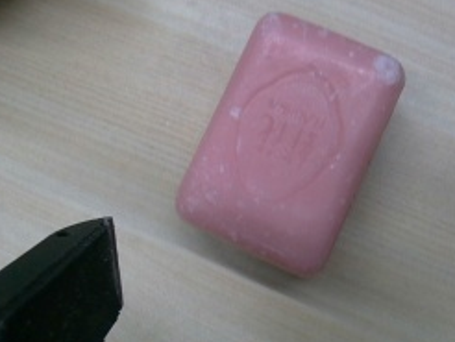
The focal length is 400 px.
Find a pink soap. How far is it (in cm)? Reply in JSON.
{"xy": [307, 102], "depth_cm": 12.7}
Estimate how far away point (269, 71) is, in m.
0.129
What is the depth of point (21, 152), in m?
0.164
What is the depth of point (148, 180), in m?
0.159
